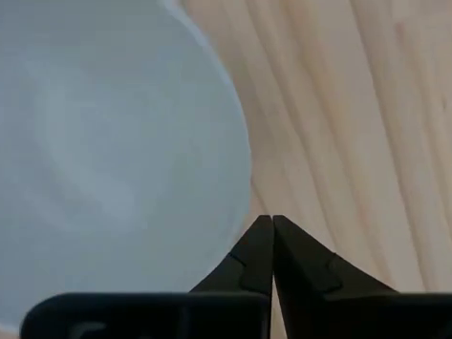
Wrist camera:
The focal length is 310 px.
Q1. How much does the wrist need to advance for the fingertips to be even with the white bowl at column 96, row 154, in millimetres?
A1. 93 mm

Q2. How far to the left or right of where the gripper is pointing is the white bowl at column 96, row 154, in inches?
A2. 4.2 in left

